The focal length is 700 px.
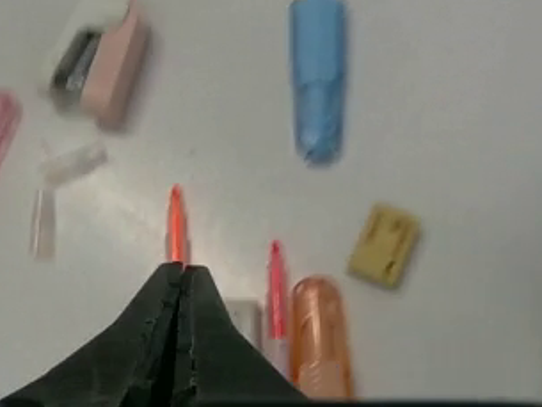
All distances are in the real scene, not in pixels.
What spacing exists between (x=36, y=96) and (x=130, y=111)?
0.174ft

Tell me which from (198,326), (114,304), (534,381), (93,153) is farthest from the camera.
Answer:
(93,153)

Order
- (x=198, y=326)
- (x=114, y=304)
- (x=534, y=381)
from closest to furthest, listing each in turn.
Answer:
(x=198, y=326), (x=534, y=381), (x=114, y=304)

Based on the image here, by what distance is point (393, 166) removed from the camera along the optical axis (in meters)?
0.332

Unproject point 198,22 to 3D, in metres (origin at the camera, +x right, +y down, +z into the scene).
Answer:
(-0.038, -0.095, 0.361)

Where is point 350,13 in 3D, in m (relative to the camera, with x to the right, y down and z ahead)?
(0.040, -0.096, 0.355)

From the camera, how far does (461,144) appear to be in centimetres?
33.3

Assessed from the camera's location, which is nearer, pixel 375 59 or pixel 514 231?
pixel 514 231

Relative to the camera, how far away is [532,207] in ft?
1.057

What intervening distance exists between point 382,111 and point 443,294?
0.090 meters

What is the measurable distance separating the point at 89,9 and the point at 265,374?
290 mm

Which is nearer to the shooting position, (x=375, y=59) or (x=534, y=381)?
(x=534, y=381)

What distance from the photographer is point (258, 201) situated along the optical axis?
333mm

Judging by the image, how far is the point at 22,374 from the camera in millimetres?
320

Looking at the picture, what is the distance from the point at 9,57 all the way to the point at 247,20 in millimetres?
130

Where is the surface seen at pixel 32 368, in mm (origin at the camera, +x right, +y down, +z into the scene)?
(-112, 78, 321)

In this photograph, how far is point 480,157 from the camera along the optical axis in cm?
33.0

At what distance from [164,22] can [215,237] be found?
0.393 ft

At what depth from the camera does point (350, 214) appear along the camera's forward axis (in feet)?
1.075

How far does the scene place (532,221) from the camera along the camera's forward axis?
321 millimetres

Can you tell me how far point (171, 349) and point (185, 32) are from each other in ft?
0.935

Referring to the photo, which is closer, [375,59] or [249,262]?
[249,262]

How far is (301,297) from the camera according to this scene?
31.2 centimetres
